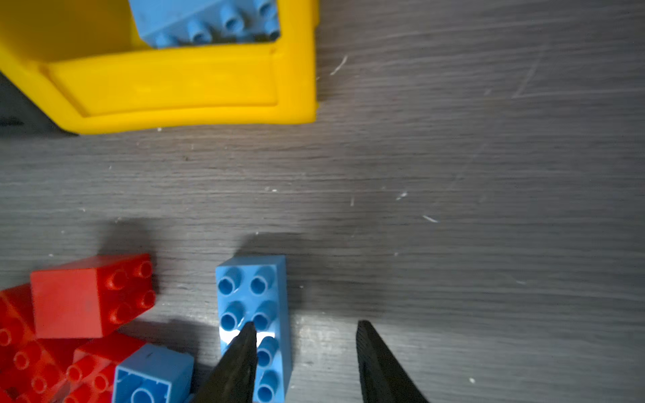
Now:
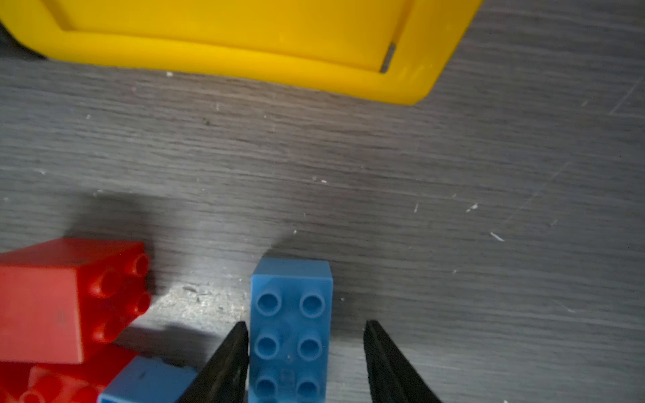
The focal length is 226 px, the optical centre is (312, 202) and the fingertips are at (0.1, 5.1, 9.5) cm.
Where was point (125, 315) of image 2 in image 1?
[134, 306]
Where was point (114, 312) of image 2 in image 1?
[124, 302]
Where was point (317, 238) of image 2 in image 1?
[275, 236]
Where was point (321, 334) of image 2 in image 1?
[270, 311]
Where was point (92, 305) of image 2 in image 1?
[108, 296]
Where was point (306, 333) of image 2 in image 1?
[256, 310]
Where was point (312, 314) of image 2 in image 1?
[258, 293]
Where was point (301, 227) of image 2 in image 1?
[261, 228]
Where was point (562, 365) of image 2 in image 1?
[523, 338]
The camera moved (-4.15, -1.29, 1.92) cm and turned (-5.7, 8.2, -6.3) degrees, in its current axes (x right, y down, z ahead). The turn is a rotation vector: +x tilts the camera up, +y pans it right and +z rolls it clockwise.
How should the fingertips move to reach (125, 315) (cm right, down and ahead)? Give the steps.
Match in image 1: (134, 306)
Lens distortion: small
Corrected for the turn = (134, 306) rotated by (5.7, -8.2, 6.3) degrees = (72, 269)
Parallax in x = 72 − 125 = -53 px
Pixels from centre = 72 − 312 = -240 px
Depth = (focal length × move right − pixels from centre × move ahead) ÷ parallax = (226 × (-4.15) − (-240) × 1.92) ÷ (-53) = (-937.9 − (-460.8)) ÷ (-53) = -477.1 ÷ (-53) = 9.0 cm
Right of the camera ≈ -7.4 cm
Down from the camera ≈ 4.2 cm
From the fingertips = (right, down, depth) − fingertips = (-7.4, 4.2, 9.0) − (0.1, 5.1, 9.5) = (-7.5, -0.9, -0.5) cm
Between the fingers? no
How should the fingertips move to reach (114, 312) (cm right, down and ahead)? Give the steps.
Match in image 1: (124, 302)
Lens distortion: small
Corrected for the turn = (124, 302) rotated by (5.7, -8.2, 6.3) degrees = (60, 264)
Parallax in x = 60 − 114 = -54 px
Pixels from centre = 60 − 312 = -252 px
Depth = (focal length × move right − pixels from centre × move ahead) ÷ parallax = (226 × (-4.15) − (-252) × 1.92) ÷ (-54) = (-937.9 − (-483.84)) ÷ (-54) = -454.06 ÷ (-54) = 8.4 cm
Right of the camera ≈ -7.4 cm
Down from the camera ≈ 3.8 cm
From the fingertips = (right, down, depth) − fingertips = (-7.4, 3.8, 8.4) − (0.1, 5.1, 9.5) = (-7.5, -1.3, -1.1) cm
Between the fingers? no
